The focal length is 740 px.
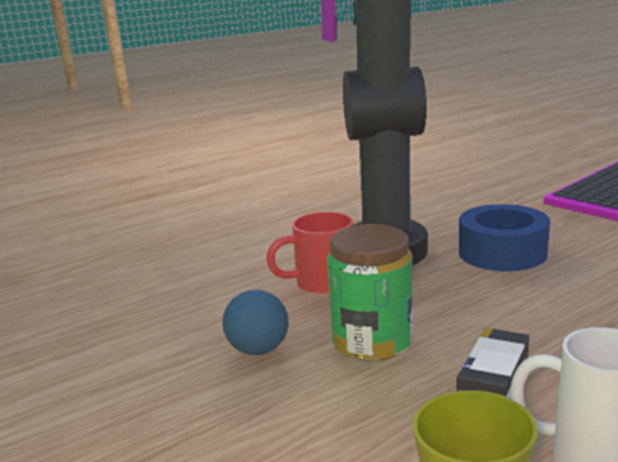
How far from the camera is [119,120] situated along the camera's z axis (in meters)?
1.841

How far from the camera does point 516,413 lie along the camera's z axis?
51.0 centimetres

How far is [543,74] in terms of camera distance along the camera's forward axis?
212.1cm

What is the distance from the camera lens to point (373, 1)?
0.824m

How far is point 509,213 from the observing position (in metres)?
0.977

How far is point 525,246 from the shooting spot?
2.940 ft

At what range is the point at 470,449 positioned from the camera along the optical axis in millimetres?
538

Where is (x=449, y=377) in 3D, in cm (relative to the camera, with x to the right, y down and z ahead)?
(13.4, 14.0, 69.5)

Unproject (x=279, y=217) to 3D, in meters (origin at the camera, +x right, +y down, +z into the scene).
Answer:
(-0.044, -0.021, 1.143)

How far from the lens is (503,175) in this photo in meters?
1.271

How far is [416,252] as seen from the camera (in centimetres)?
93.4

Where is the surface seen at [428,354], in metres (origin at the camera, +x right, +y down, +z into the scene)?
(0.121, 0.125, 0.737)
